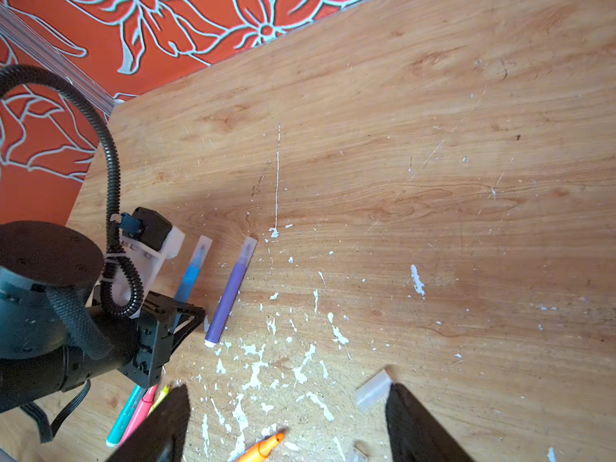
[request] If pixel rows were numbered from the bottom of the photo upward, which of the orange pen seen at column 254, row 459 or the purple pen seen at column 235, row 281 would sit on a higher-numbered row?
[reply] the purple pen
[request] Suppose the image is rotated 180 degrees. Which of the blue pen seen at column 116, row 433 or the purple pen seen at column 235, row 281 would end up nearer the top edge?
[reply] the blue pen
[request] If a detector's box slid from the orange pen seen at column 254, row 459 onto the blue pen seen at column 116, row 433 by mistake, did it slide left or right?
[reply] left
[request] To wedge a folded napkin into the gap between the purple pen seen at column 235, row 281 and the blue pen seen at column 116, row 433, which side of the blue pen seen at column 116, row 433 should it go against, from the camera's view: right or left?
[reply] right
